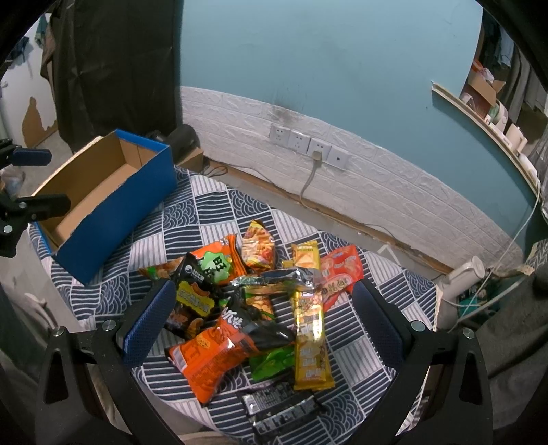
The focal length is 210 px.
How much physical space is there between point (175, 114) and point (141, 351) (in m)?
1.094

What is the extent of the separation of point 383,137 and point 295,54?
0.418m

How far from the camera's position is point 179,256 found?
339 millimetres

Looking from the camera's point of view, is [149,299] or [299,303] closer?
[149,299]

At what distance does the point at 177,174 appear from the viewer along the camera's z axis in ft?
1.532

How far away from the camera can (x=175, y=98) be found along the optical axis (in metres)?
0.837

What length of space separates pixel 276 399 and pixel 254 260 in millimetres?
207

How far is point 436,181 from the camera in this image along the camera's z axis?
0.603 meters

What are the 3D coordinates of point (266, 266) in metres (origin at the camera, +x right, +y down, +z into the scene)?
(0.003, 0.069, 0.318)

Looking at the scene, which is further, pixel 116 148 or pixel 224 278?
pixel 116 148

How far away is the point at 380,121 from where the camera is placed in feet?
1.922

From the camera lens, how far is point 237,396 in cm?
20.5

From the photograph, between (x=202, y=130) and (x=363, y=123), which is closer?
(x=363, y=123)

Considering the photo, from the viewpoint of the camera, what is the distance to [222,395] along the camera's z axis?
213 mm

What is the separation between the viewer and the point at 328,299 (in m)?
0.324

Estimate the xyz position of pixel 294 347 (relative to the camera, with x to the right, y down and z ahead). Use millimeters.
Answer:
(39, 171, 248)

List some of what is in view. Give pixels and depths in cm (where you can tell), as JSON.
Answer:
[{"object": "black pack", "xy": [280, 407]}, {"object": "long gold pack", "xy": [310, 328], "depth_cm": 24.9}, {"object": "shelf", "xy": [469, 113]}, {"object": "white kettle", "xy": [462, 273]}, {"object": "orange bag", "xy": [212, 355], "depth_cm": 19.2}]

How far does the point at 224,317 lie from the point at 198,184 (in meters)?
0.319
